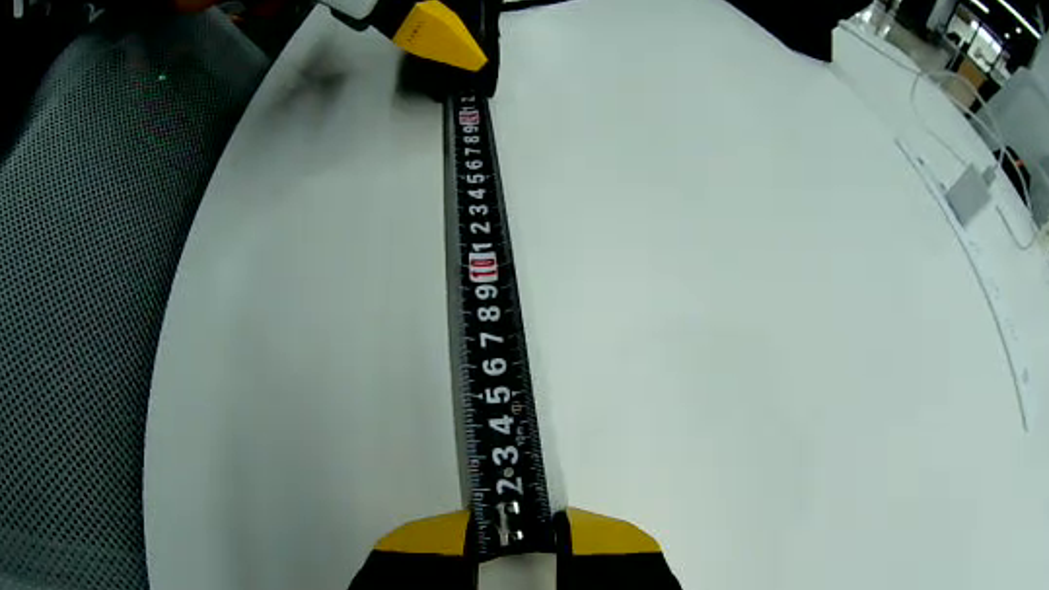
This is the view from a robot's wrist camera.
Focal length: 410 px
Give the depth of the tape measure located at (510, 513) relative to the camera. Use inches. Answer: About 4.2 in.
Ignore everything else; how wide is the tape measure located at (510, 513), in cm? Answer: I'd say 2.4 cm.
